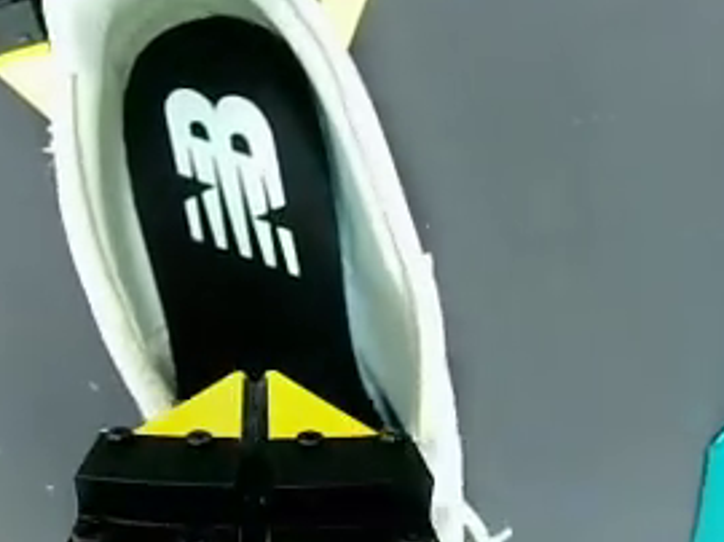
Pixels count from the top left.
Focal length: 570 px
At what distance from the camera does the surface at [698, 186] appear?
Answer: approximately 0.246 m
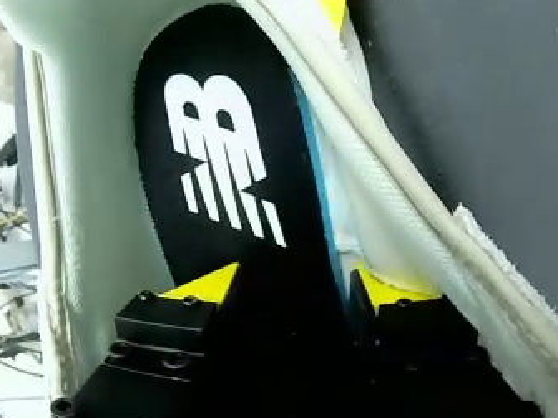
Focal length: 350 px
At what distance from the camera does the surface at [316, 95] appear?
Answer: approximately 0.071 m
